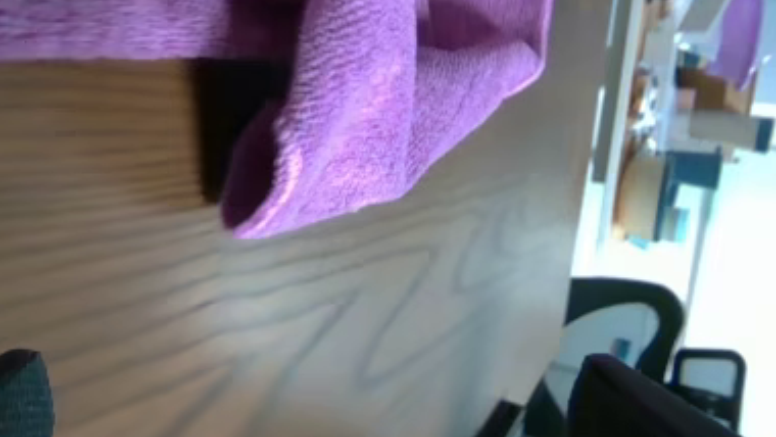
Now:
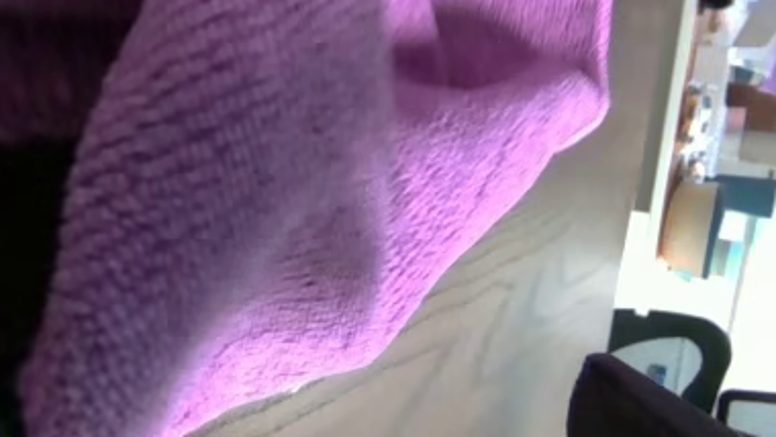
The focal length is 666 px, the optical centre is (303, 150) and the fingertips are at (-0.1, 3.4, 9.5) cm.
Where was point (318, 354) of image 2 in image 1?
[373, 179]
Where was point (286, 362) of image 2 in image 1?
[356, 184]
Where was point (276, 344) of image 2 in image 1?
[353, 169]
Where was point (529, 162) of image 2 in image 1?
[490, 93]
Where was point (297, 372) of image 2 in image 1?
[360, 192]
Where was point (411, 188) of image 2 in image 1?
[420, 95]
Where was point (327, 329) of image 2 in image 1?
[380, 159]
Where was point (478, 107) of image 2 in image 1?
[455, 56]
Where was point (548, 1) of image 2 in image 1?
out of view
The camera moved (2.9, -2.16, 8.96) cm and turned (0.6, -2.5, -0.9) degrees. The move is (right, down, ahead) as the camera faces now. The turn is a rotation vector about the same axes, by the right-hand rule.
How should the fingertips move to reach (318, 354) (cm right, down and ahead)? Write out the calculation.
In image 1: (373, 179)
Lens distortion: small
Without the rotation = (373, 179) rotated by (-0.6, 2.5, 0.9) degrees = (402, 188)
Parallax in y = 188 - 354 = -166 px
Pixels from centre = 188 - 150 = 38 px
Depth = (focal length · move down - pixels from centre · move ahead) / parallax = (666 · (-2.16) - 38 · 8.96) / (-166) = (-1438.56 - 340.48) / (-166) = -1779.04 / (-166) = 10.7 cm
Right of the camera = (x - centre x) · depth / focal length = (318 - 303) · 10.7 / 666 = 0.2 cm
Down from the camera = (y - centre y) · depth / focal length = (354 - 150) · 10.7 / 666 = 3.3 cm
Offset = (right, down, depth) - fingertips = (0.2, 3.3, 10.7) - (-0.1, 3.4, 9.5) = (0.3, -0.1, 1.2) cm
Between the fingers? maybe
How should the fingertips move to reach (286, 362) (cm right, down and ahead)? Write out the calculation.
In image 1: (356, 184)
Lens distortion: small
Without the rotation = (356, 184) rotated by (-0.6, 2.5, 0.9) degrees = (385, 192)
Parallax in y = 192 - 362 = -170 px
Pixels from centre = 192 - 150 = 42 px
Depth = (focal length · move down - pixels from centre · move ahead) / parallax = (666 · (-2.16) - 42 · 8.96) / (-170) = (-1438.56 - 376.32) / (-170) = -1814.88 / (-170) = 10.7 cm
Right of the camera = (x - centre x) · depth / focal length = (286 - 303) · 10.7 / 666 = -0.3 cm
Down from the camera = (y - centre y) · depth / focal length = (362 - 150) · 10.7 / 666 = 3.4 cm
Offset = (right, down, depth) - fingertips = (-0.3, 3.4, 10.7) - (-0.1, 3.4, 9.5) = (-0.2, 0.0, 1.2) cm
Between the fingers? maybe
